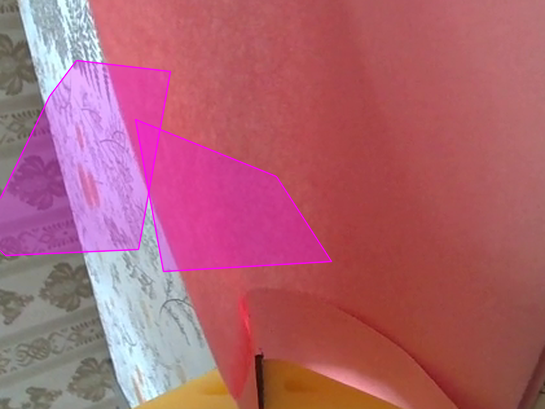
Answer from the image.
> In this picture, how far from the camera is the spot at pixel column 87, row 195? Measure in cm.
40.5 cm.
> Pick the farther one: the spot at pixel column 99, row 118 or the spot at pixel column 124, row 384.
The spot at pixel column 124, row 384.
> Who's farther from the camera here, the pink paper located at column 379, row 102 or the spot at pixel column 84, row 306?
The spot at pixel column 84, row 306.
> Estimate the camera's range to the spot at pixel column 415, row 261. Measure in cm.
7.8 cm.
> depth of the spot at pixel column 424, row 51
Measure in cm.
6.5 cm.
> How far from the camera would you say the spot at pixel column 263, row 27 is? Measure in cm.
8.7 cm.
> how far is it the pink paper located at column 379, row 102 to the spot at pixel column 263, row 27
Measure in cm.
2.7 cm.
